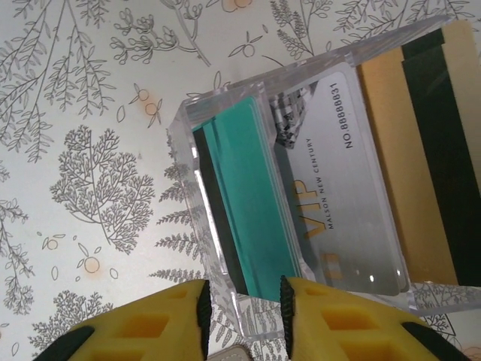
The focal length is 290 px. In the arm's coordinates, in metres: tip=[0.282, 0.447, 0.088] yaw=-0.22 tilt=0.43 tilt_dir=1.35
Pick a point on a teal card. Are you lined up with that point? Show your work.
Teal card: at (252, 204)
Spot straight below the gripper: (245, 257)
Offset right in the picture ~ 0.004 m
Offset up in the picture ~ 0.024 m
Picture right, in the arm's axes = (cos(yaw), sin(yaw)) = (cos(-0.22), sin(-0.22)) = (0.976, -0.218)
Picture up, in the arm's axes = (-sin(yaw), cos(yaw)) = (0.218, 0.976)
Move = offset right * picture right + offset up * picture up = 0.004 * (0.976, -0.218) + 0.024 * (0.218, 0.976) = (0.009, 0.023) m
Goal = tip + move = (0.282, 0.447) + (0.009, 0.023) = (0.291, 0.470) m
Distance to move = sqrt(0.009**2 + 0.023**2) = 0.025 m
Lined up (within 0.02 m)? 0.025 >= 0.02, so no
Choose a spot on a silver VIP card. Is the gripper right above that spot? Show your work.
Silver VIP card: at (338, 189)
Spot straight below the gripper: (245, 257)
Offset right in the picture ~ 0.037 m
Offset up in the picture ~ 0.031 m
Picture right, in the arm's axes = (cos(yaw), sin(yaw)) = (cos(-0.22), sin(-0.22)) = (0.976, -0.218)
Picture up, in the arm's axes = (-sin(yaw), cos(yaw)) = (0.218, 0.976)
Move = offset right * picture right + offset up * picture up = 0.037 * (0.976, -0.218) + 0.031 * (0.218, 0.976) = (0.043, 0.022) m
Goal = tip + move = (0.282, 0.447) + (0.043, 0.022) = (0.325, 0.469) m
Distance to move = sqrt(0.043**2 + 0.022**2) = 0.048 m
Lined up (within 0.02 m)? 0.048 >= 0.02, so no
